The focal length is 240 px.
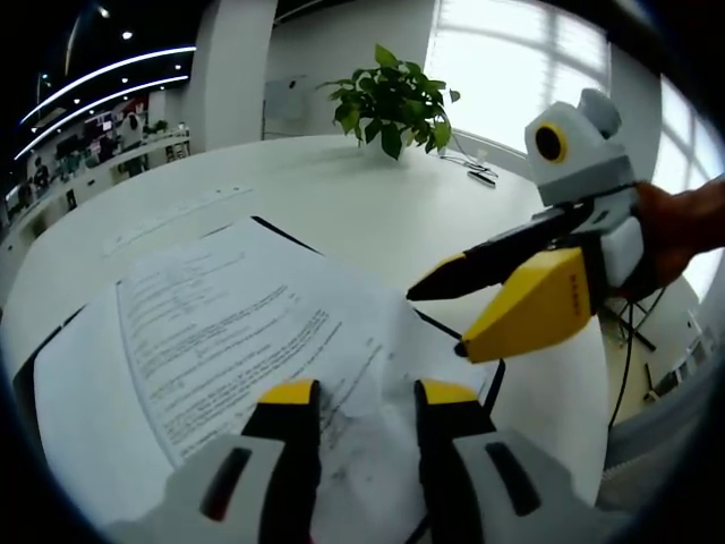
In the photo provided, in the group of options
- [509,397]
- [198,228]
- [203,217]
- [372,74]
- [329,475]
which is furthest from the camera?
[372,74]

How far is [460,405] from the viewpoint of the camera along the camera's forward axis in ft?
0.26

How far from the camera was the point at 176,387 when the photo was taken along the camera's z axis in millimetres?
96

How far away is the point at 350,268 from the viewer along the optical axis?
226 millimetres

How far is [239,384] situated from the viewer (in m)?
0.11

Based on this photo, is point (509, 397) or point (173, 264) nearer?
point (509, 397)

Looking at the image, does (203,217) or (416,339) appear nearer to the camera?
(416,339)

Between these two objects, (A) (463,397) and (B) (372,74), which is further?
(B) (372,74)

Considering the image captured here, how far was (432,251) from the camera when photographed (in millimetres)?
272

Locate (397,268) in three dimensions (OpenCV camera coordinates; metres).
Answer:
(0.031, -0.004, 0.236)

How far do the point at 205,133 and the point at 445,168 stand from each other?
7.924 feet

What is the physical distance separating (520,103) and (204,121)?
3.01m

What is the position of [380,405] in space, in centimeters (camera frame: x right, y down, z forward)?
(0.8, 7.0, 11.2)

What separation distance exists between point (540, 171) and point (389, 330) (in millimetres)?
158

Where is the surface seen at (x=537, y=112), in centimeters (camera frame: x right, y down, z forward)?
(148.4, -137.6, 130.1)

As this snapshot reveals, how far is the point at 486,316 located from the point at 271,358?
118 millimetres

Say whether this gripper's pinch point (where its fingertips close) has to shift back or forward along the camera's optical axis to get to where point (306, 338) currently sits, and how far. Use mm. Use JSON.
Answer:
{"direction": "forward", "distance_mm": 28}

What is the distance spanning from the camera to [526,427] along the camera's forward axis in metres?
0.11

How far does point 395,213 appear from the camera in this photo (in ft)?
1.13

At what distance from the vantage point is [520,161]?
5.253 ft

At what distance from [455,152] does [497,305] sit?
1.63 m

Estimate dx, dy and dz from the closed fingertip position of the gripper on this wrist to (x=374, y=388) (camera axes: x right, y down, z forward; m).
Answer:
(0.001, 0.005, 0.005)

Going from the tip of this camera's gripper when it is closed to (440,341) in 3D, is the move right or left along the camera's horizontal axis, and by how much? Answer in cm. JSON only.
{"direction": "right", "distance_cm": 4.7}

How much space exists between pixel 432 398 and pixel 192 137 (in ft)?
10.36

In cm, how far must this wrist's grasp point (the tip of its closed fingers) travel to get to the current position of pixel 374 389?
0.7

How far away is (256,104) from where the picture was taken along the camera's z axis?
204.8 cm

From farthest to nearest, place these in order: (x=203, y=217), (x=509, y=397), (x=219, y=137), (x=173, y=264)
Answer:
1. (x=219, y=137)
2. (x=203, y=217)
3. (x=173, y=264)
4. (x=509, y=397)
